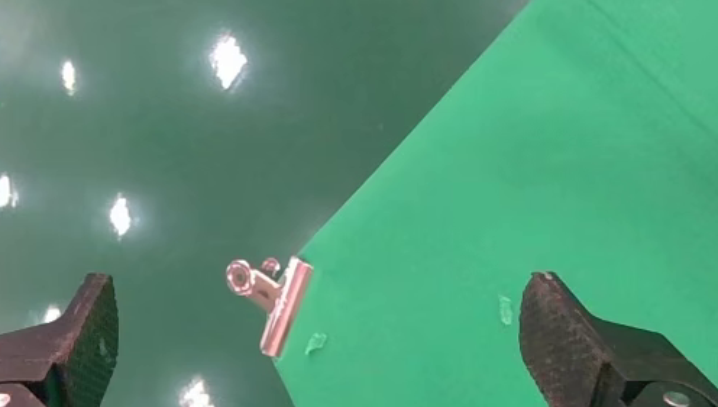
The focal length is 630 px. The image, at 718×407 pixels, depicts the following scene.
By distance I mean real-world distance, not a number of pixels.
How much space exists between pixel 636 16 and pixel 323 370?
0.901 ft

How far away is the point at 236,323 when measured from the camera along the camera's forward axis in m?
0.485

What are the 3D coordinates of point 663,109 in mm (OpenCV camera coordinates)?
(135, -41, 305)

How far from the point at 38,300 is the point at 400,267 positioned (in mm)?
529

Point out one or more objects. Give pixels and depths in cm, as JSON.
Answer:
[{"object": "metal clip", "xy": [271, 303], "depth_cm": 45.9}]

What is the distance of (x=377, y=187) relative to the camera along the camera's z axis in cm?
40.2

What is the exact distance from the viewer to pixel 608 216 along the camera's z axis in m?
0.319

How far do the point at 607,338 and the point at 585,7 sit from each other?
9.47 inches

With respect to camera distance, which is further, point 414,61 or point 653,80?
point 414,61

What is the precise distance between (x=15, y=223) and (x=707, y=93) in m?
0.750

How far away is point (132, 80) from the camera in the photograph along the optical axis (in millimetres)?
581

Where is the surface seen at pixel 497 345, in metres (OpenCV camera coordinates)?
(0.075, 0.078, 0.351)

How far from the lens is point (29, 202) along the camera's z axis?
2.380 ft

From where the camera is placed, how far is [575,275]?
32.7cm

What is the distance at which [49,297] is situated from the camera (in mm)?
694

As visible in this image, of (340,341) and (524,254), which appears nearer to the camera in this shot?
(524,254)

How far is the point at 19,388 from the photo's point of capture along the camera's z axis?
0.100 m

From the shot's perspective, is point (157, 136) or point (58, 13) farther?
point (58, 13)
